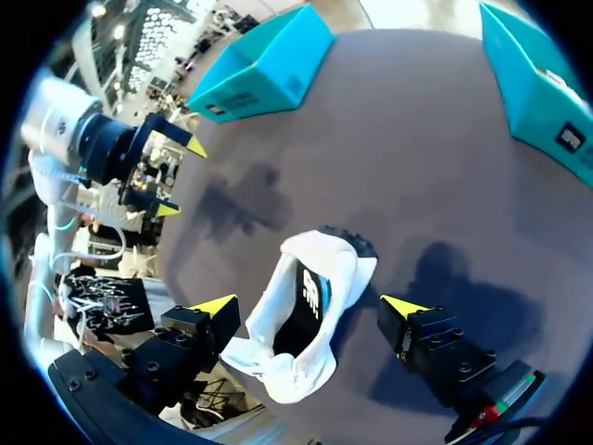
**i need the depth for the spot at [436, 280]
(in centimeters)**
Maybe 19.7 cm.

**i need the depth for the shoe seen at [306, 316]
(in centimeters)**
Maybe 22.6 cm.

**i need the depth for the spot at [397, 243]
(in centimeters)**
Maybe 23.1 cm.

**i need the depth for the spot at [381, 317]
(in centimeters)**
Maybe 10.3 cm.

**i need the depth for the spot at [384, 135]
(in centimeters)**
Maybe 25.8 cm.

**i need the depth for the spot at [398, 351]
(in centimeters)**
Maybe 7.5 cm.

